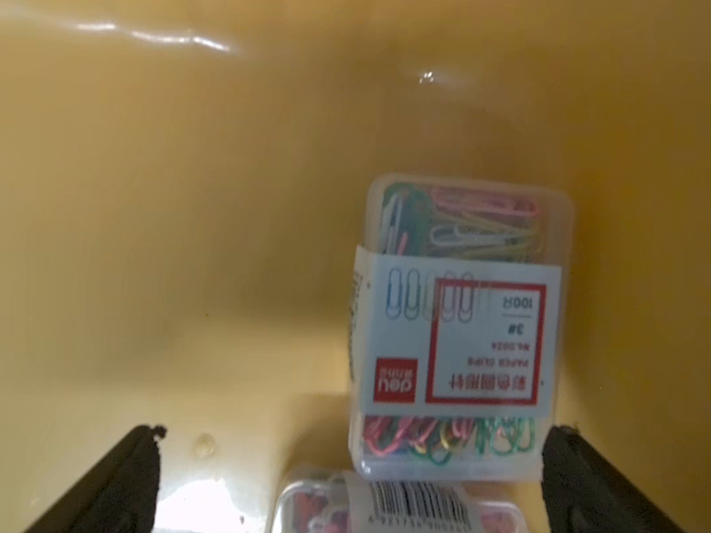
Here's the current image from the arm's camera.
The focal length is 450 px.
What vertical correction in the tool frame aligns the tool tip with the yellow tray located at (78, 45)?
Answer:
Up 6.9 centimetres
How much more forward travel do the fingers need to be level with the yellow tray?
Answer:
Around 6.0 centimetres
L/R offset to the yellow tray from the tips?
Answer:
Left 7.2 centimetres
